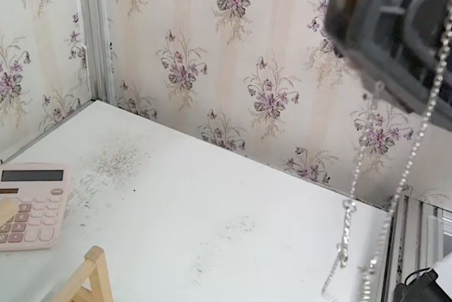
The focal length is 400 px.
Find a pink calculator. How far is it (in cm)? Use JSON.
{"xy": [35, 185], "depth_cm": 68.1}
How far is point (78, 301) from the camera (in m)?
0.56
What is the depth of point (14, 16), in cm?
72.5
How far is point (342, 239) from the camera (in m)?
0.72
